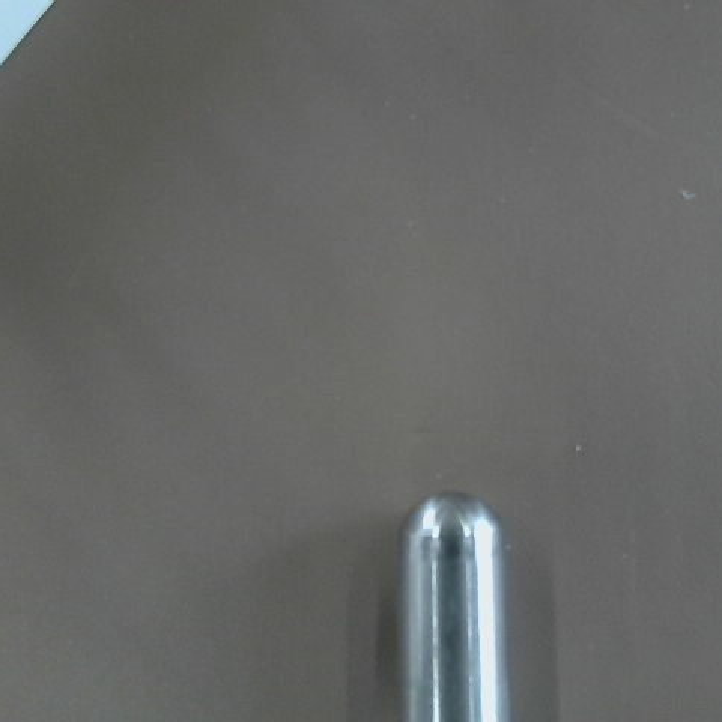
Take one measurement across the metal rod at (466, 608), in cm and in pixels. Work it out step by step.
Physical size ≈ 2.4 cm
Edges: (400, 610), (505, 607)
Size in pixels = √((505 − 400)² + (610 − 607)²) = 105 px
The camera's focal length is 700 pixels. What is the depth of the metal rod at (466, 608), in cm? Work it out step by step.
Depth = focal length × physical size ÷ size in pixels = 700 × 2.4 ÷ 105 = 16.0 cm
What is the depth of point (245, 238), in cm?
17.6
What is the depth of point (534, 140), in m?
0.175
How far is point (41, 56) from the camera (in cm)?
18.2
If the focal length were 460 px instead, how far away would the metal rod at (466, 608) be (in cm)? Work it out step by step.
Depth = focal length × physical size ÷ size in pixels = 460 × 2.4 ÷ 105 = 10.5 cm
